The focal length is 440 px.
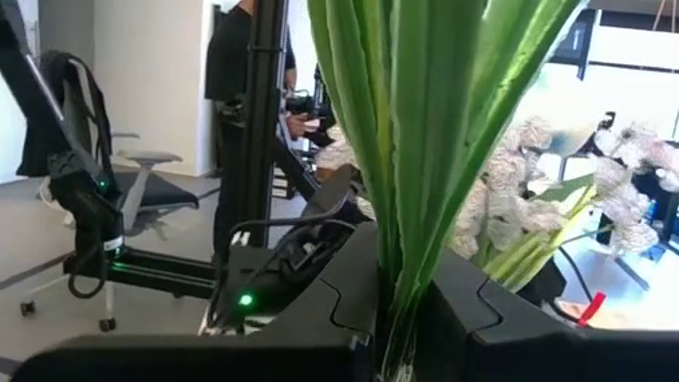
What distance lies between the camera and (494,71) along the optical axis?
0.07 m

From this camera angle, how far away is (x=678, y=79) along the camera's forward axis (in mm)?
3766

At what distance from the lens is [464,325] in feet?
0.20

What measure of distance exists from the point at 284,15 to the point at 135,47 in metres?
3.90

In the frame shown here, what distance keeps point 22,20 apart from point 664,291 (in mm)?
3382

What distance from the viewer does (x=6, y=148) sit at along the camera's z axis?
348.4 cm

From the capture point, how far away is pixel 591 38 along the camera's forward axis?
3.97 meters

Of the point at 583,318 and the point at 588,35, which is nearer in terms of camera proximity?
the point at 583,318

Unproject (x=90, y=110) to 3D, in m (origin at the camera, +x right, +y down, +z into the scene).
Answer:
(-0.983, -0.319, 1.727)

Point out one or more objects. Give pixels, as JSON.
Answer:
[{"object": "whitish blossoms", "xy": [509, 174]}]

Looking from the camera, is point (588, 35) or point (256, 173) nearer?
point (256, 173)

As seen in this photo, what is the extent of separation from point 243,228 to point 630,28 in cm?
459.8

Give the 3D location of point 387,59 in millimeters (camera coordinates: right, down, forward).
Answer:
(8, -22, 71)

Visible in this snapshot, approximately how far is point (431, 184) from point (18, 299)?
8.129 ft

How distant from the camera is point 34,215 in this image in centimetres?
300.2

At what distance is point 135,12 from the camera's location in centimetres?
378.3

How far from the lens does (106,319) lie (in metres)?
1.93

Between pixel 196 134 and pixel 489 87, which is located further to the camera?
pixel 196 134
